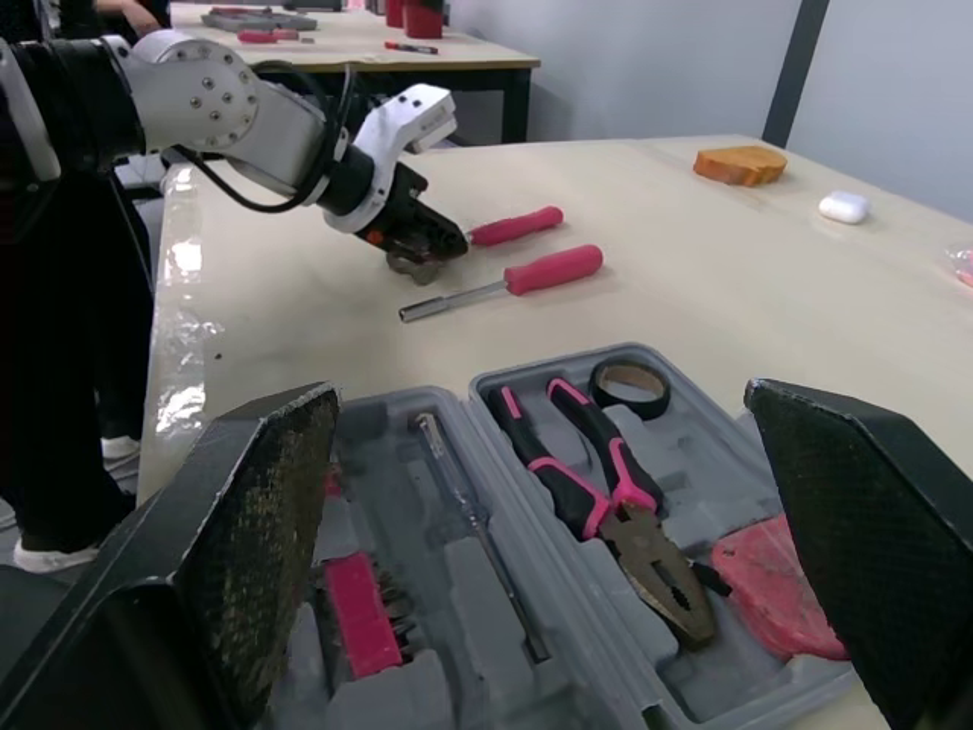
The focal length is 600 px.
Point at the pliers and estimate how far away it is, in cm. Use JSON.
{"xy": [624, 517], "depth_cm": 25.0}
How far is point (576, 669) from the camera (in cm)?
20.0
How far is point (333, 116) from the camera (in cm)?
37.0
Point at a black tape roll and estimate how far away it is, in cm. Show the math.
Location: (633, 373)
Edges: (592, 375), (670, 400)
Span in the image = sqrt((670 - 592)^2 + (400 - 375)^2) = 82 px
Real span: about 4.3 cm
Distance from the camera = focal length * real span / span in the image = 600 * 4.3 / 82 = 31.5 cm
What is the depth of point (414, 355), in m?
0.365
